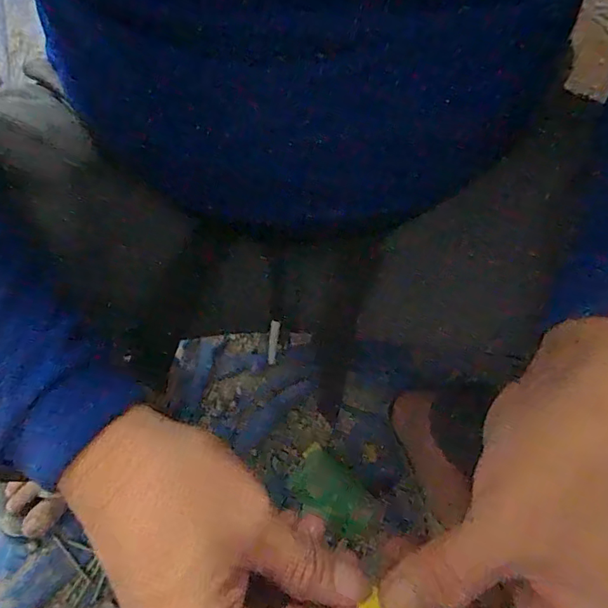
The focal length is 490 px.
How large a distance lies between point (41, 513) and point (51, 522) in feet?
0.053

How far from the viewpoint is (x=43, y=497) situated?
0.555 meters

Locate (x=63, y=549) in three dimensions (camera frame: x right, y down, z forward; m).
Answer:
(-0.290, 0.294, 0.554)

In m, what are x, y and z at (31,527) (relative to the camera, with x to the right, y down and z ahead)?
(-0.321, 0.262, 0.543)

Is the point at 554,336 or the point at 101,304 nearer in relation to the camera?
the point at 554,336

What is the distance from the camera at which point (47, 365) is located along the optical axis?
27.3cm

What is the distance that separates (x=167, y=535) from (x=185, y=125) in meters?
0.231

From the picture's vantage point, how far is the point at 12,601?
1.728 feet

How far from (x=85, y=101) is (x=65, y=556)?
0.523m

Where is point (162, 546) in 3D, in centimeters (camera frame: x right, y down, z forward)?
(-4.9, 8.3, 16.0)

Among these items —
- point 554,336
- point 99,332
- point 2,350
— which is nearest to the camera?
point 554,336

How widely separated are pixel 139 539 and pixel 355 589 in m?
0.098

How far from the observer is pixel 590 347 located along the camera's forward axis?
198 mm

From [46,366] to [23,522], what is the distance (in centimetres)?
39.9

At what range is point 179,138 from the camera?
0.980ft

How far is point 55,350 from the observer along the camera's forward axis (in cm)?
27.7

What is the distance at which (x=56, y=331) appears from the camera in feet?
0.913

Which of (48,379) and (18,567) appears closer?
(48,379)

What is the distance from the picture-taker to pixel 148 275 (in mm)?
300

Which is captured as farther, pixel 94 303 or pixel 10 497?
pixel 10 497

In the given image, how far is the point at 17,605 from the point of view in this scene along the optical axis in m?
0.526

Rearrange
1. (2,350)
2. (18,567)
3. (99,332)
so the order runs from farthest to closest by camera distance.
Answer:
(18,567) > (99,332) > (2,350)

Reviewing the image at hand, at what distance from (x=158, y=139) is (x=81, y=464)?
0.200 meters
